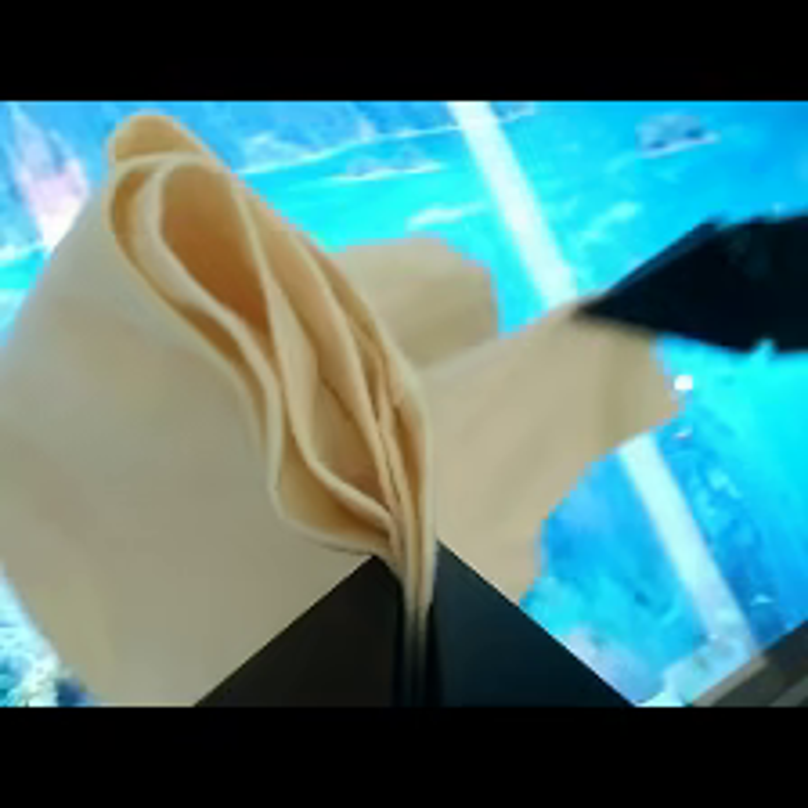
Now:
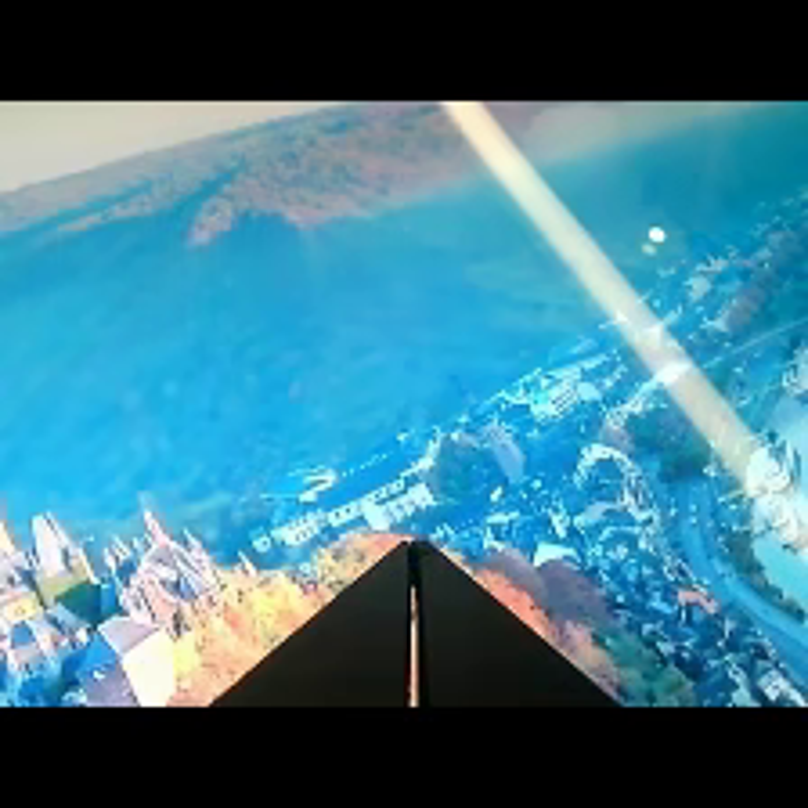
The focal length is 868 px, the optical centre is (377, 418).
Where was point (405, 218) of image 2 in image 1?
out of view
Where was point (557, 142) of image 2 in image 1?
out of view
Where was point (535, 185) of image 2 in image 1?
out of view
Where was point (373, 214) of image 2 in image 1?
out of view
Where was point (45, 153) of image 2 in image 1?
out of view
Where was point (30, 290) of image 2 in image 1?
out of view
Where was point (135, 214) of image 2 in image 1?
out of view
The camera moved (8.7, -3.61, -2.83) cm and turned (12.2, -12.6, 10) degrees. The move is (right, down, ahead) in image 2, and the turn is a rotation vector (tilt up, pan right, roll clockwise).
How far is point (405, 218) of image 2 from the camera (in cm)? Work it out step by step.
Match in image 1: out of view, so can't triangulate
Estimated depth ≈ 73.9 cm
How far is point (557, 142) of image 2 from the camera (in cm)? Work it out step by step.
Match in image 1: out of view, so can't triangulate
Estimated depth ≈ 81.0 cm
